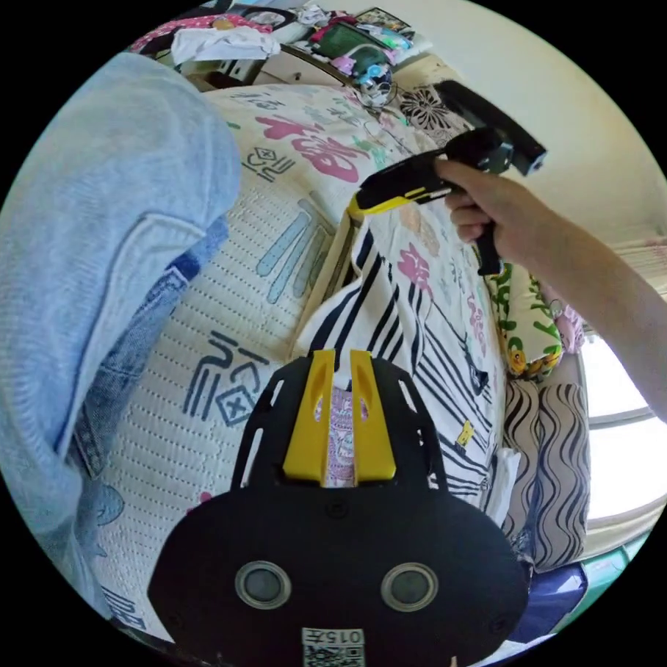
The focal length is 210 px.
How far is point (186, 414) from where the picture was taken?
5.02 inches

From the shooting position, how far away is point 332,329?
0.722 ft

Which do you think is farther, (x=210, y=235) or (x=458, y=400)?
(x=458, y=400)

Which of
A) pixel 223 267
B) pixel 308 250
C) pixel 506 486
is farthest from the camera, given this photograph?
pixel 506 486

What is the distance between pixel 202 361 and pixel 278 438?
0.370 ft

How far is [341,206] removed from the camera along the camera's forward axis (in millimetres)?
286

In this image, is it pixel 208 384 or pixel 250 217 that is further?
pixel 250 217

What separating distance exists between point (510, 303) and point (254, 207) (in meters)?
1.289

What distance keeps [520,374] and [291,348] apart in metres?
1.435

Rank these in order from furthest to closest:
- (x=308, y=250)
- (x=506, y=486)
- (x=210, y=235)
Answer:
1. (x=506, y=486)
2. (x=308, y=250)
3. (x=210, y=235)

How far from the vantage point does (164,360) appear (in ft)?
0.414

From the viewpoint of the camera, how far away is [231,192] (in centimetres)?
9.7

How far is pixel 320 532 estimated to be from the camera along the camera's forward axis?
3.7 centimetres

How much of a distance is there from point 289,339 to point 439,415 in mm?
311

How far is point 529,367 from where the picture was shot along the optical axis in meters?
0.920

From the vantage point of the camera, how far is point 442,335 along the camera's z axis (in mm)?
399

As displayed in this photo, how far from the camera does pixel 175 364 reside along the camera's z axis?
0.131m

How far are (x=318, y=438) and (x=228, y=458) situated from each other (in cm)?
12.3

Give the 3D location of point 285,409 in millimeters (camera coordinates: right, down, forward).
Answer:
(-20, 31, 80)

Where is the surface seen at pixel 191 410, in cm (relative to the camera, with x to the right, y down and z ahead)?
(-11.0, 5.6, 13.0)

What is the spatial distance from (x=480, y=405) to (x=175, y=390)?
69.2 centimetres

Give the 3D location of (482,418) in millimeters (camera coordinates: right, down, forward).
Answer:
(454, 253, 494)

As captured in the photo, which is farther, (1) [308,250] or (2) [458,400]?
(2) [458,400]
